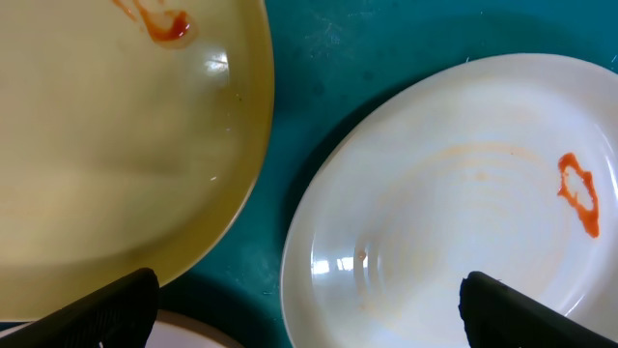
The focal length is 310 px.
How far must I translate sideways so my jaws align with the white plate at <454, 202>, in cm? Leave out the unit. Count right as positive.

+7.0

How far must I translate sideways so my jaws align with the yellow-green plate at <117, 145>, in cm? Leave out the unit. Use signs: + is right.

-7.4

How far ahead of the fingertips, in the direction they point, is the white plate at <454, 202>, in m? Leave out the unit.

0.059

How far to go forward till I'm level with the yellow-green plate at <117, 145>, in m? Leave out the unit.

0.043

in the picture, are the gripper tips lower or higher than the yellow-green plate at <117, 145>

lower

